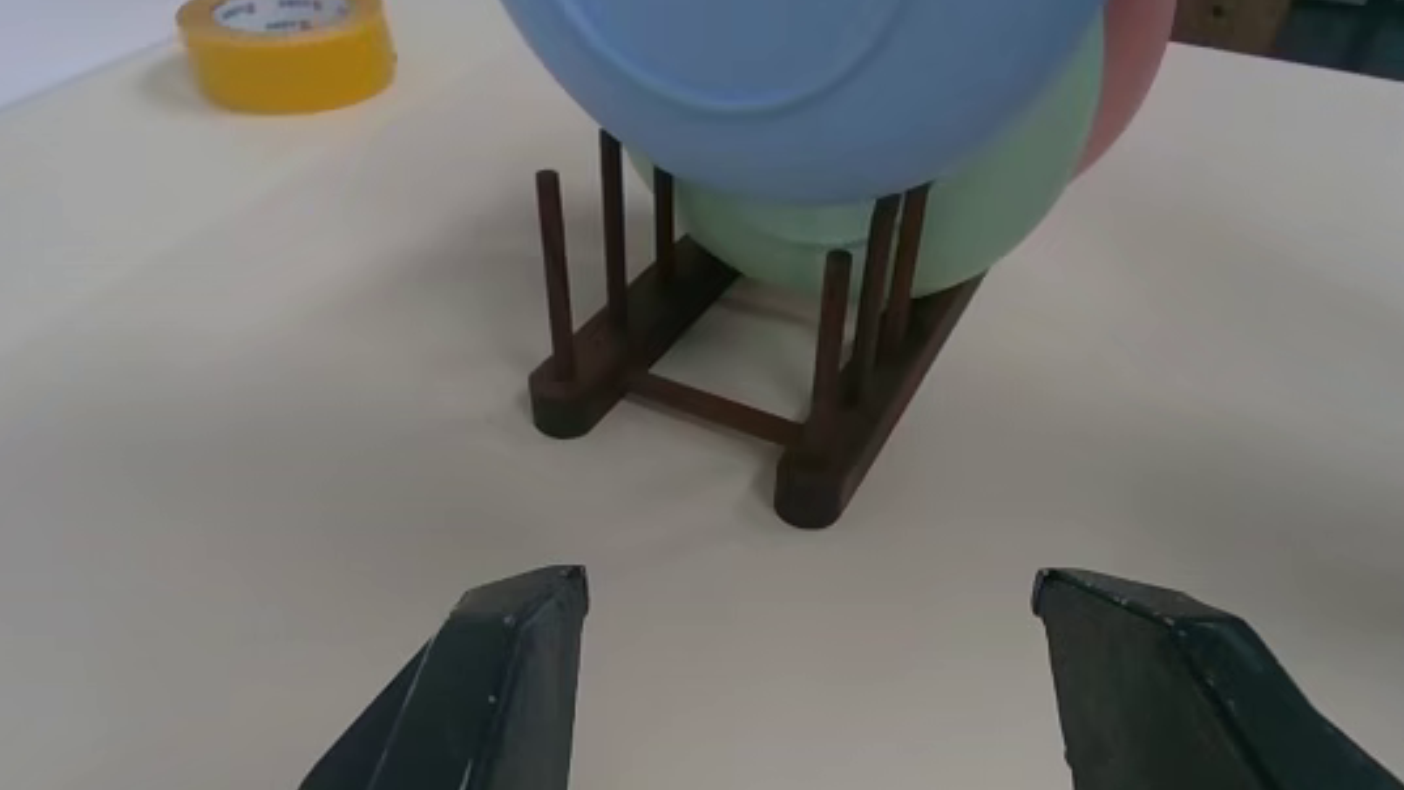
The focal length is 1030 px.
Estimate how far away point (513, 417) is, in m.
0.361
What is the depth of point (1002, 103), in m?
0.246
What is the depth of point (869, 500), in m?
0.339
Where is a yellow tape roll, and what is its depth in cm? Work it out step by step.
Location: (288, 43)
Opposite edges: (189, 54), (389, 37)
Span in the image = sqrt((389 - 189)^2 + (54 - 37)^2) = 201 px
Physical span ≈ 10.0 cm
Depth = focal length * physical span / span in the image = 1030 * 10.0 / 201 = 51.2 cm
